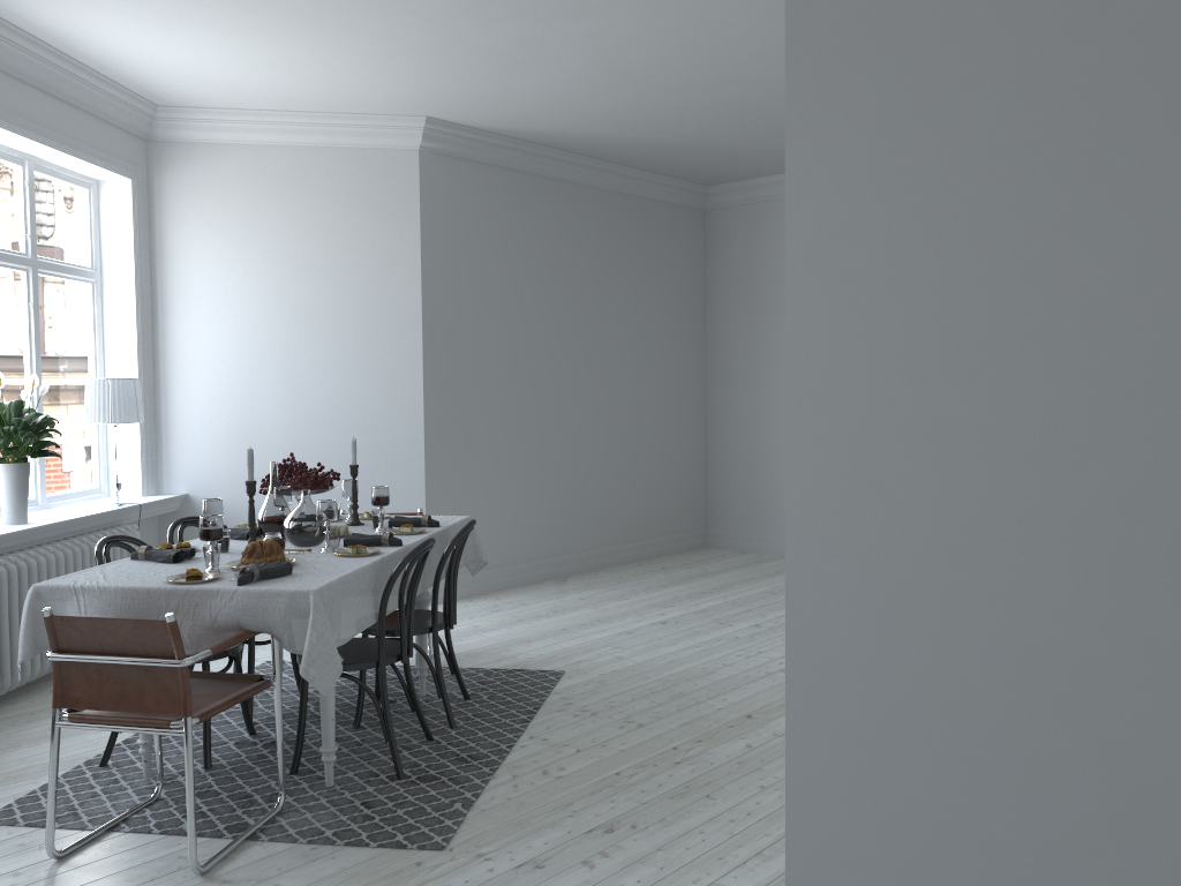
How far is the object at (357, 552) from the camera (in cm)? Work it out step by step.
Endpoints: (333, 552), (380, 550)
Actual size: about 19.2 cm
Size in the image = sqrt((380 - 333)^2 + (552 - 550)^2) = 47 px
Focal length: about 1020 px
Depth = focal length * actual size / size in the image = 1020 * 19.2 / 47 = 416.7 cm
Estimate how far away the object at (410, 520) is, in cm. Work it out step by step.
Endpoints: (388, 521), (439, 521)
Actual size: about 25.1 cm
Size in the image = 439 - 388 = 51 px
Depth = focal length * actual size / size in the image = 1020 * 25.1 / 51 = 502.0 cm
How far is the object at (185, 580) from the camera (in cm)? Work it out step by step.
Endpoints: (165, 579), (221, 579)
Actual size: about 19.9 cm
Size in the image = 221 - 165 = 56 px
Depth = focal length * actual size / size in the image = 1020 * 19.9 / 56 = 362.5 cm
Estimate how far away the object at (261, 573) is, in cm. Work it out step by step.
Endpoints: (237, 577), (292, 564)
Actual size: about 20.2 cm
Size in the image = sqrt((292 - 237)^2 + (577 - 564)^2) = 57 px
Depth = focal length * actual size / size in the image = 1020 * 20.2 / 57 = 361.5 cm
